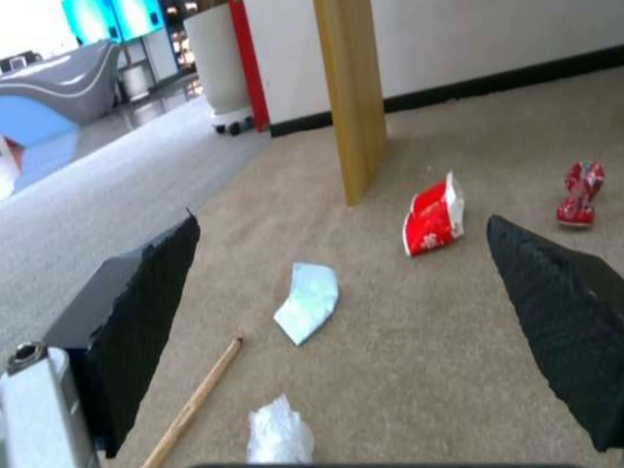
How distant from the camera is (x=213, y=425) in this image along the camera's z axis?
481 mm

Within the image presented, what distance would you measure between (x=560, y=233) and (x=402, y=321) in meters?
0.29

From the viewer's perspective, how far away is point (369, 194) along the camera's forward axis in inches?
34.60

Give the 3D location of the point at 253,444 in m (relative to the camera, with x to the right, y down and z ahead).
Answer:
(-0.063, 0.169, 0.378)

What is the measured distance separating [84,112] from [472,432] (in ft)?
20.38

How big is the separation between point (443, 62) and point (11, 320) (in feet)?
4.72

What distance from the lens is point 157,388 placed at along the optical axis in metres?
0.57

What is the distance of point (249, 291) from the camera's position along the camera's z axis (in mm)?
707

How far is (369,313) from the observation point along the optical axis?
56.1cm

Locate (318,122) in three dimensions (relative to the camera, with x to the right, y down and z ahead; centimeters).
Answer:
(2.6, -34.8, 147.6)

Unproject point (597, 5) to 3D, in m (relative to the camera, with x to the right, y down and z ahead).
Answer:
(0.842, -0.507, 1.026)

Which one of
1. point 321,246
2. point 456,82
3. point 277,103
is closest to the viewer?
point 321,246

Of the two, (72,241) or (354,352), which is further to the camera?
(72,241)

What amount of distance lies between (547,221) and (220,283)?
0.63 metres

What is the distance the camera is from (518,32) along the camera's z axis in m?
1.12

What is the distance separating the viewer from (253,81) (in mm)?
1684

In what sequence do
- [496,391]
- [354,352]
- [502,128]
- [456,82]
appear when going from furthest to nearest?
[456,82], [502,128], [354,352], [496,391]

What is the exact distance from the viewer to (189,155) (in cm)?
181.3

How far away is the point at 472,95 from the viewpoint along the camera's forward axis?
4.016 feet

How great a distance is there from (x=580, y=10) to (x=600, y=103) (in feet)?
0.99

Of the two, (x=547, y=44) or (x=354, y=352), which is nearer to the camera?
(x=354, y=352)

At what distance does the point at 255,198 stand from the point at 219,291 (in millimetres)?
393
